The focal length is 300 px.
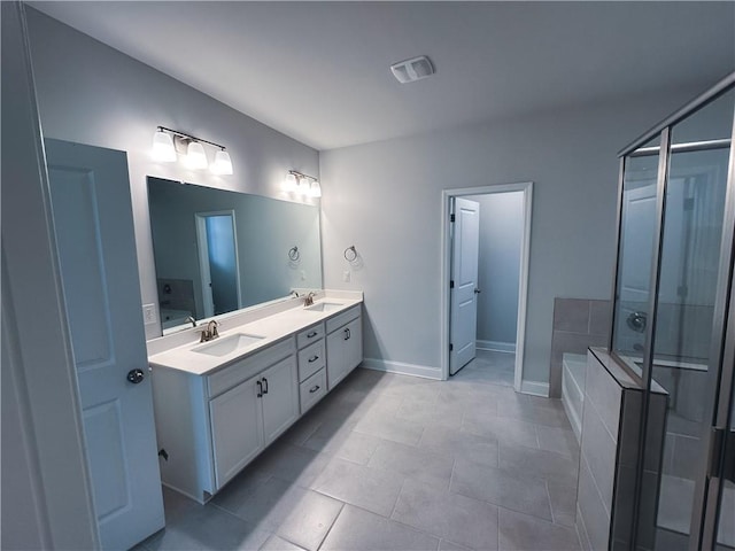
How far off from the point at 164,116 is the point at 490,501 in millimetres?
3088

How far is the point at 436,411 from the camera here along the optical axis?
267 centimetres

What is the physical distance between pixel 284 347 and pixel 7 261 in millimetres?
1895

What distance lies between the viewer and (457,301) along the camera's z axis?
3.28 meters

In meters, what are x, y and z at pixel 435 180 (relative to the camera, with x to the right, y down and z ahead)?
(0.69, -0.96, 3.04)

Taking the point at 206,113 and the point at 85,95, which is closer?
the point at 85,95

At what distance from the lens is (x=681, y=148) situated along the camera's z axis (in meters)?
1.35

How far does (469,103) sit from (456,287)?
1732 millimetres

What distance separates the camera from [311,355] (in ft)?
8.32

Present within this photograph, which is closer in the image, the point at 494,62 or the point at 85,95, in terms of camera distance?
the point at 85,95

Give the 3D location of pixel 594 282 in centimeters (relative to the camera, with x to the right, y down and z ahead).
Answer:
(198, 7, 262)

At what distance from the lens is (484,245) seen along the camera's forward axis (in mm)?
4125

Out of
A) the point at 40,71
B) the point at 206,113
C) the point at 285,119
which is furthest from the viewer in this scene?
the point at 285,119

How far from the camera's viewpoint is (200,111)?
213 cm

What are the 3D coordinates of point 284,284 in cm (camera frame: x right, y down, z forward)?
(-85, 9, 307)

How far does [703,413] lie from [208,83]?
2.90 metres

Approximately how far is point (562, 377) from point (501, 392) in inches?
22.1

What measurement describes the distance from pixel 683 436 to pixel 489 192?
2210 millimetres

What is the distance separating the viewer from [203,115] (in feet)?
7.09

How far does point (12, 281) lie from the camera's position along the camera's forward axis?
0.41 metres

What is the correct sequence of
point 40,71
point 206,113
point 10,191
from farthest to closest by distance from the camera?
1. point 206,113
2. point 40,71
3. point 10,191

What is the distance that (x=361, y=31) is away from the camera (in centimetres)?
157

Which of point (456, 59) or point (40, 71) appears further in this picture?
point (456, 59)
